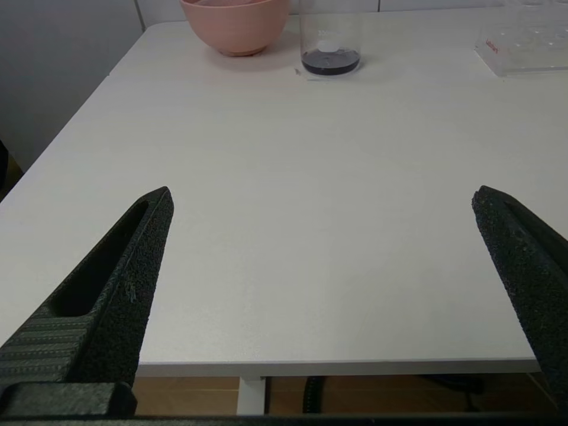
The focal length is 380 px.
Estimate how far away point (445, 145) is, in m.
0.352
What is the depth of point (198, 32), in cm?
49.5
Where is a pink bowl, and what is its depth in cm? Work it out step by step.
Location: (239, 28)
Endpoints: (191, 28), (283, 28)
Size in the image = 283 - 191 = 92 px
True size ≈ 11.7 cm
Depth = focal length * true size / size in the image = 380 * 11.7 / 92 = 48.3 cm
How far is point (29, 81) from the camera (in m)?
0.750
